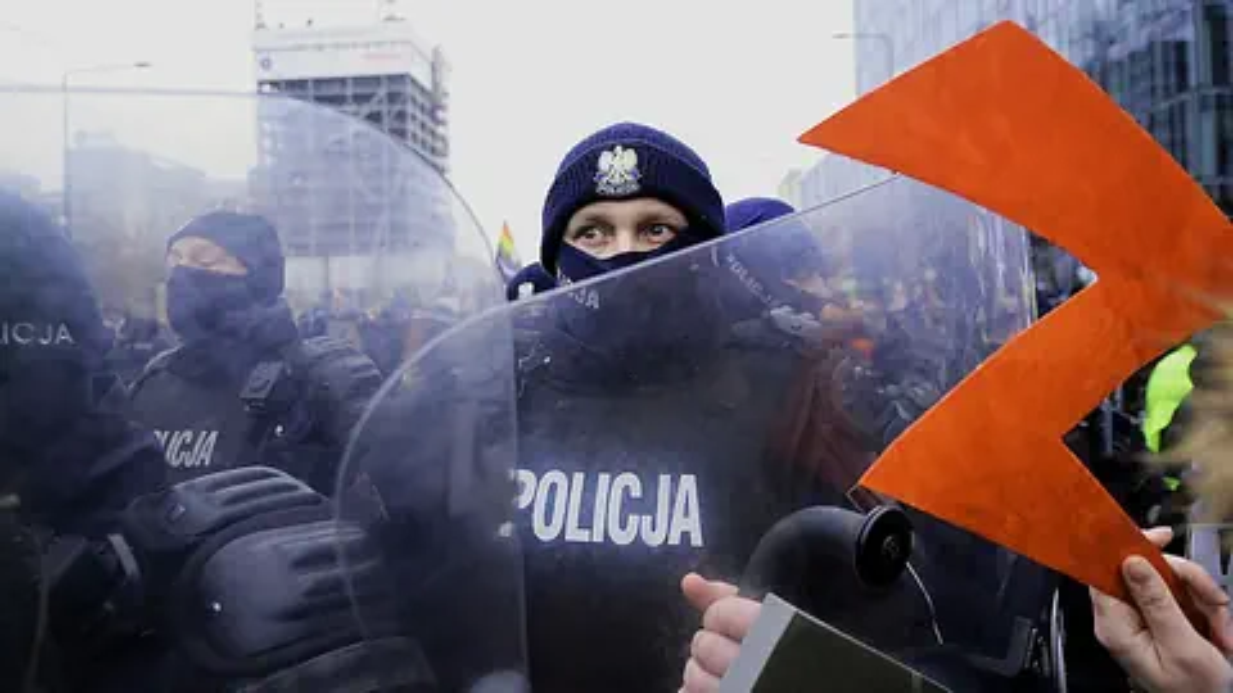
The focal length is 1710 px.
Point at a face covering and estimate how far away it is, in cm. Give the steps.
Pixel: (594, 265)
Edge pixels: (558, 270), (694, 242)
Size in pixels = sqrt((694 - 558)^2 + (270 - 242)^2) = 139 px
Real size: about 18.0 cm
Depth = focal length * real size / size in pixels = 1710 * 18.0 / 139 = 221.4 cm
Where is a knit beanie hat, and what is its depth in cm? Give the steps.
Pixel: (630, 180)
Edge pixels: (548, 191), (710, 173)
Size in pixels = sqrt((710 - 548)^2 + (191 - 173)^2) = 163 px
Real size: about 22.6 cm
Depth = focal length * real size / size in pixels = 1710 * 22.6 / 163 = 237.1 cm
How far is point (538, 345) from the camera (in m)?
1.641
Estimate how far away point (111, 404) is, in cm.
163.9
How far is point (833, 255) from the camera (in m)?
1.631
